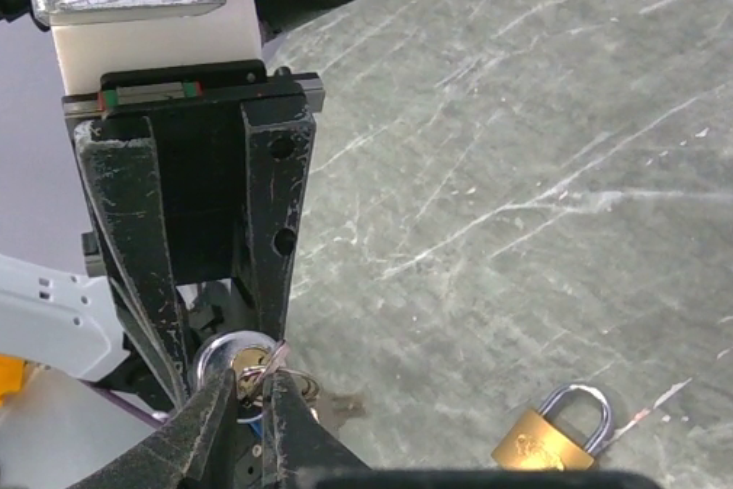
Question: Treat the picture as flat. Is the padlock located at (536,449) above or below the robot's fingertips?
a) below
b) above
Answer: a

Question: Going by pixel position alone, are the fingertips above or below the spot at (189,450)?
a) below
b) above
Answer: b

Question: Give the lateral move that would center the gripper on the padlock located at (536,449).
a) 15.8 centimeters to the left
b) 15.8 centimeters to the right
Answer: b

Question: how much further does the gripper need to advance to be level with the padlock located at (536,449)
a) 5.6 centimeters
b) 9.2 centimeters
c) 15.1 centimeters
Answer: b

